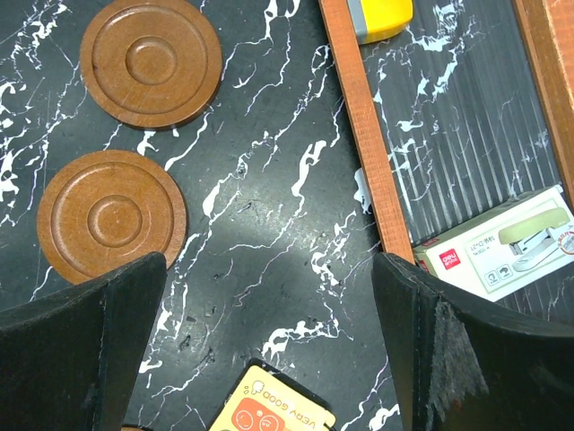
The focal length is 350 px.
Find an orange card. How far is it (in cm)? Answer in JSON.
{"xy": [271, 410], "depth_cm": 26.9}
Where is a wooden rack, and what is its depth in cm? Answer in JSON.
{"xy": [359, 126], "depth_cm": 27.4}
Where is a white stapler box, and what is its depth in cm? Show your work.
Position in the image: (500, 249)
Edges: (483, 213), (521, 287)
Size in the image = √((521 - 483)² + (287 - 213)²) = 83 px
Real size ≈ 6.0 cm
Distance = focal length × real size / size in the image = 350 × 6.0 / 83 = 25.3 cm
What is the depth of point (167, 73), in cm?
28.2
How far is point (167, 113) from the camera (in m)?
0.275
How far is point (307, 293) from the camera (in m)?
0.288
